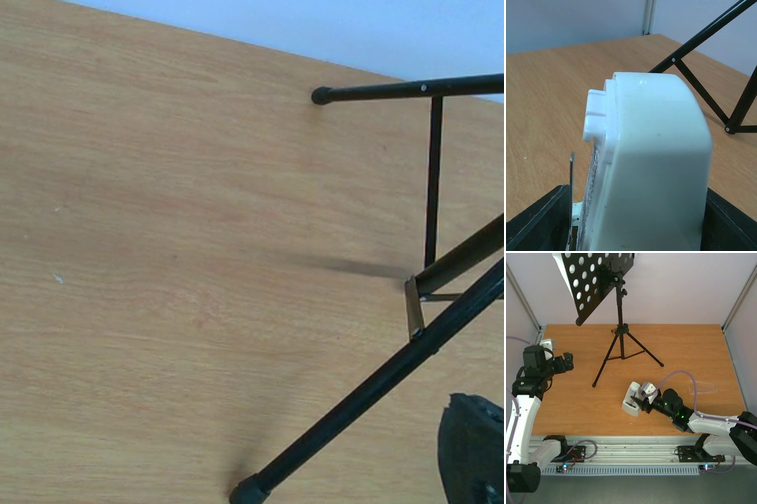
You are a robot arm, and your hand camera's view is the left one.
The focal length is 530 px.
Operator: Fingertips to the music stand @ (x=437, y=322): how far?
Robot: 226 mm
